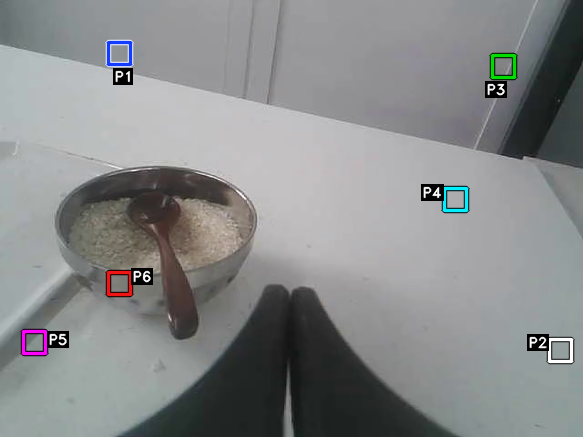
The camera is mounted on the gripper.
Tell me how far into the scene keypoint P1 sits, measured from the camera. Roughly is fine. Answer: That's 1122mm.
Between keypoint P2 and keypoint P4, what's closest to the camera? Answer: That would be keypoint P2.
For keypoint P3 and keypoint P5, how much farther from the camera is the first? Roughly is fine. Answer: It's 740mm farther away.
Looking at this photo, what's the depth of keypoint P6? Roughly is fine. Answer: Estimated at 297mm.
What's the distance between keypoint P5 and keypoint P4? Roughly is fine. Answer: Roughly 479mm.
